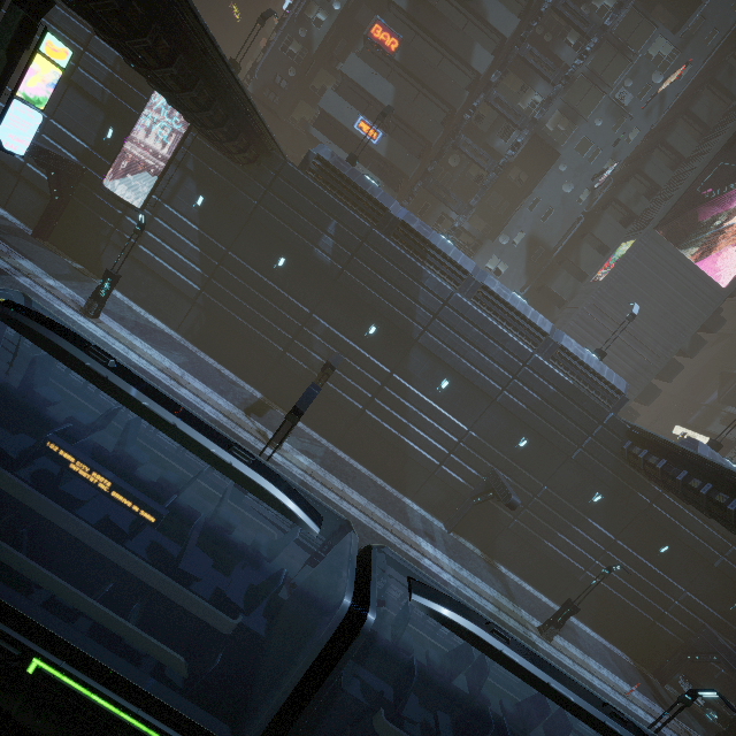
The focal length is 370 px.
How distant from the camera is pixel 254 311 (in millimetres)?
21875

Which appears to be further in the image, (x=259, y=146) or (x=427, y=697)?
(x=259, y=146)

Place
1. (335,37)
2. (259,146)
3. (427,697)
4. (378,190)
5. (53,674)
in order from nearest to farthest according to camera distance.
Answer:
(53,674), (427,697), (259,146), (378,190), (335,37)

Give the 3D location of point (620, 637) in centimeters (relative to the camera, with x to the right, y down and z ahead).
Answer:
(1705, 1822, 2486)

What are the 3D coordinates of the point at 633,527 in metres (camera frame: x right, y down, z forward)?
(16.96, 10.19, 23.55)

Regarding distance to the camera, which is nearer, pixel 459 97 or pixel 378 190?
pixel 378 190

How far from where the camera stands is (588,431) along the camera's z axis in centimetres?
2244

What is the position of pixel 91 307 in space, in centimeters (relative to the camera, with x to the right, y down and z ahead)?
(-1298, -283, 1727)

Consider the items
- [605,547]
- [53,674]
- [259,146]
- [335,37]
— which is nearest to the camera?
[53,674]

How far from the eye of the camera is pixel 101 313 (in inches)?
730

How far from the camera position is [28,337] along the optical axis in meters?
5.65

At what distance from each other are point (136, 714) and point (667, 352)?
40.7 m

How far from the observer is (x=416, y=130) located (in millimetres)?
28781

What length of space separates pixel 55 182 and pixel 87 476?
22.9 meters

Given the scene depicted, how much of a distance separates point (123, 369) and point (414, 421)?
1823 cm

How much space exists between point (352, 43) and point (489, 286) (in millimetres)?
25372

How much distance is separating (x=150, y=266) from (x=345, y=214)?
11.9 metres

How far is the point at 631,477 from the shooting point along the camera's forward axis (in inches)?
898

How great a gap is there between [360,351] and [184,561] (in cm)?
1698

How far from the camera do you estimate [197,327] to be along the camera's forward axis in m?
22.3

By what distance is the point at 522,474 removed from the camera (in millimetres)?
22969

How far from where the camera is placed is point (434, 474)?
23.4 metres

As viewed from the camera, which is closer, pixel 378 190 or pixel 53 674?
pixel 53 674
